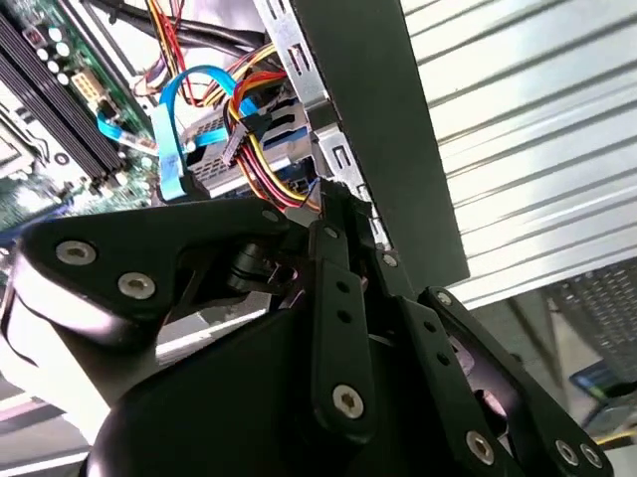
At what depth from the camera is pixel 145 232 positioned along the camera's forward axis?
8.2 cm

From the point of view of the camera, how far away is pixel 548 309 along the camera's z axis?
71.0 centimetres

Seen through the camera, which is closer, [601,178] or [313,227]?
[313,227]

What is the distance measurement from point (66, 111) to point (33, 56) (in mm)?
42

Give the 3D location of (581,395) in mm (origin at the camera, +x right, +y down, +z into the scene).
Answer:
(605, 363, 889)

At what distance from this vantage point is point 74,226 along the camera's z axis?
0.242 ft

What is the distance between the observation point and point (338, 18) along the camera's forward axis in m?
0.14

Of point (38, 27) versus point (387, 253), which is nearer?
point (387, 253)

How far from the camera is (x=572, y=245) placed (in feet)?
1.54

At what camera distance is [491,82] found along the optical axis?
341 millimetres

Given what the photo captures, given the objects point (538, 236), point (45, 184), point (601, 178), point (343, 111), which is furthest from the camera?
point (538, 236)

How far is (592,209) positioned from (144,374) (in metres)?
0.50

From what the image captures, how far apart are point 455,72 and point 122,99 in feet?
0.90

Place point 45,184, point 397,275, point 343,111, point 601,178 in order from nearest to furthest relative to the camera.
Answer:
point 397,275 < point 343,111 < point 45,184 < point 601,178

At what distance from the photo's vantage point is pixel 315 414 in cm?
5.9

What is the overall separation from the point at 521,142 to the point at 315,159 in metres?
0.27

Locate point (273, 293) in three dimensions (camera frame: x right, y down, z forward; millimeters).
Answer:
(-13, 16, 113)

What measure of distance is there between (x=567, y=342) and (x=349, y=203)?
0.80m

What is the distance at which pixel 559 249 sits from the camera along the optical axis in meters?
0.47

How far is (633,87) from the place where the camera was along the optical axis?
1.157ft

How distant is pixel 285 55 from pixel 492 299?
1.514ft

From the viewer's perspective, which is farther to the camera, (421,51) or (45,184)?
(45,184)

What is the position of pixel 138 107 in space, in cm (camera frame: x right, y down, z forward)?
(-14.5, -10.5, 31.9)
